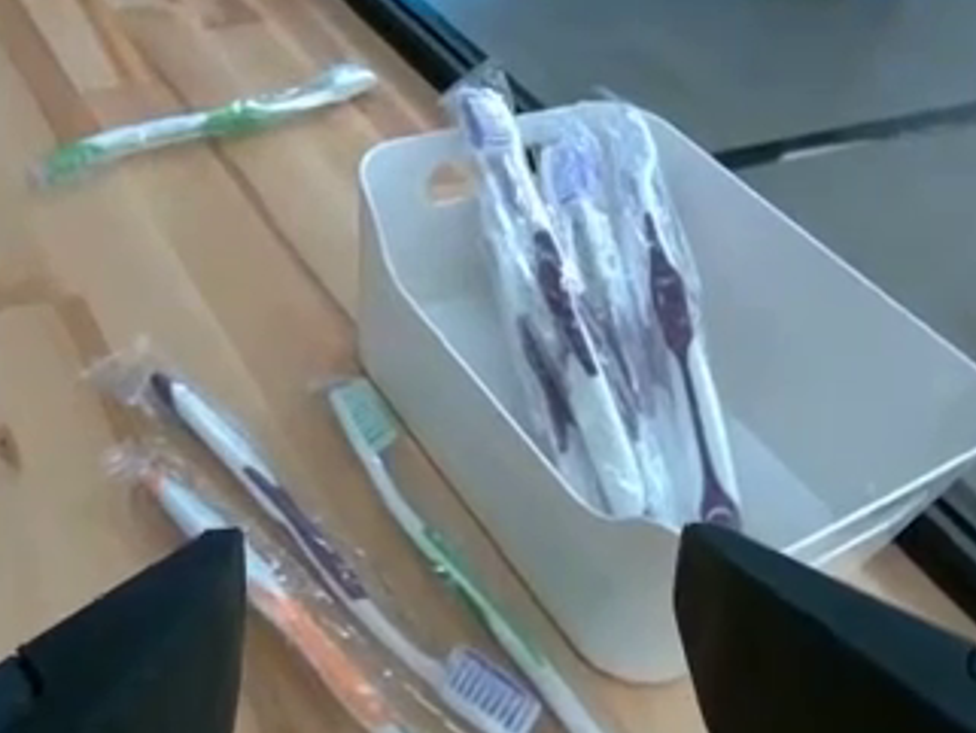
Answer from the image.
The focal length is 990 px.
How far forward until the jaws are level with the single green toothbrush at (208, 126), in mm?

400 mm

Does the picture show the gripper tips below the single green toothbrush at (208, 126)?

yes

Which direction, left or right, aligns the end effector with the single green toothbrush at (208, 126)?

left

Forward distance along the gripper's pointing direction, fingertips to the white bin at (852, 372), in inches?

8.9 in

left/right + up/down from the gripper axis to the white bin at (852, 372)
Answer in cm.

right by 14.8 cm, then down by 5.1 cm

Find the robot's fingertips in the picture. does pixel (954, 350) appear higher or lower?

higher

